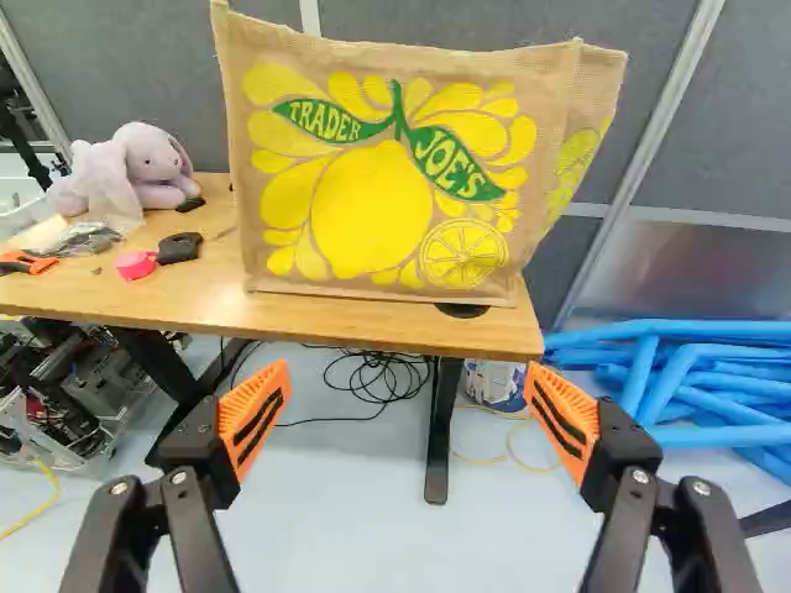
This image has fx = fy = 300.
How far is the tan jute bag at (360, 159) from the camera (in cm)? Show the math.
True span ≈ 43.6 cm
Endpoints: (228, 144), (578, 184)
Apparent span = √((578 - 228)² + (184 - 144)²) = 352 px
Depth = focal length · true span / apparent span = 300 · 43.6 / 352 = 37.2 cm
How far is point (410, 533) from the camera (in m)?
0.808
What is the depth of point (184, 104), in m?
0.809
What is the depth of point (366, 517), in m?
0.837
